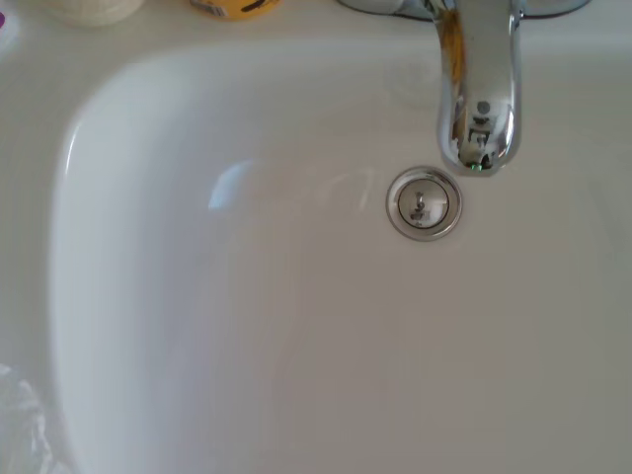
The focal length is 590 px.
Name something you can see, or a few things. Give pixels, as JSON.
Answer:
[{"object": "drain", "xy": [424, 203]}]

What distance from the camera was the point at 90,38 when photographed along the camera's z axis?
33.6 centimetres
